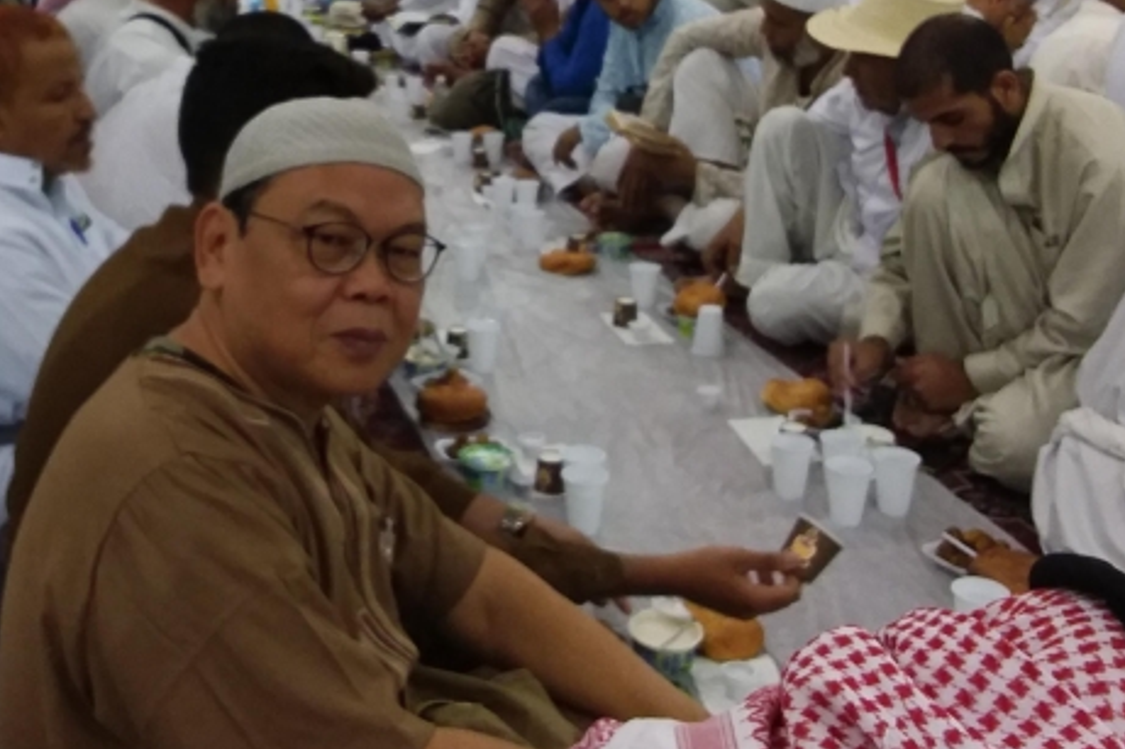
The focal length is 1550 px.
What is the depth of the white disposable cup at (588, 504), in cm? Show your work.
Endpoints: (597, 463), (587, 536)
Real span ≈ 11.2 cm
Span in pixels = √((597 − 587)² + (536 − 463)²) = 74 px
Depth = focal length × real span ÷ span in pixels = 1550 × 11.2 ÷ 74 = 234.6 cm
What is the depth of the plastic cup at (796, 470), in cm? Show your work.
Endpoints: (795, 432), (786, 500)
Real span ≈ 11.1 cm
Span in pixels = √((795 − 786)² + (500 − 432)²) = 69 px
Depth = focal length × real span ÷ span in pixels = 1550 × 11.1 ÷ 69 = 249.3 cm
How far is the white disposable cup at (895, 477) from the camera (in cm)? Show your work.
Endpoints: (896, 445), (897, 519)
Real span ≈ 11.6 cm
Span in pixels = √((897 − 896)² + (519 − 445)²) = 74 px
Depth = focal length × real span ÷ span in pixels = 1550 × 11.6 ÷ 74 = 243.0 cm
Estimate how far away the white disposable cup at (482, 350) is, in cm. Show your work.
Endpoints: (483, 316), (480, 376)
Real span ≈ 11.2 cm
Span in pixels = √((483 − 480)² + (376 − 316)²) = 60 px
Depth = focal length × real span ÷ span in pixels = 1550 × 11.2 ÷ 60 = 289.3 cm
